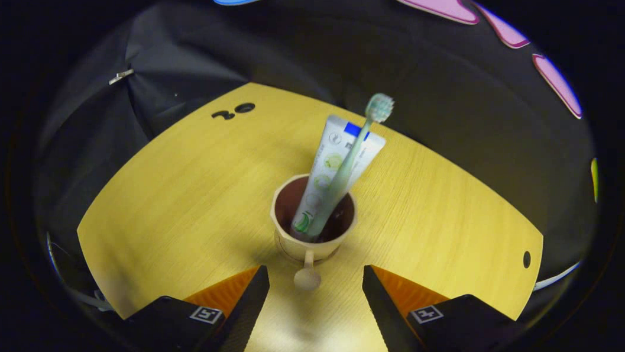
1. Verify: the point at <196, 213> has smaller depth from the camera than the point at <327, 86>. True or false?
true
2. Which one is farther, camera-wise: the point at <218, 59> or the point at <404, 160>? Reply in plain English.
For the point at <218, 59> versus the point at <404, 160>, the deeper object is the point at <218, 59>.
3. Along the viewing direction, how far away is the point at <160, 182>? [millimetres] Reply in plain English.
The camera depth at the point at <160, 182> is 301 mm.
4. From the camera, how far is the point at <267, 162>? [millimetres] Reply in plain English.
Looking through the camera, the point at <267, 162> is about 338 mm away.
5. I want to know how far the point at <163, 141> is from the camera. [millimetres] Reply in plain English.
The point at <163, 141> appears at a camera distance of 379 mm.
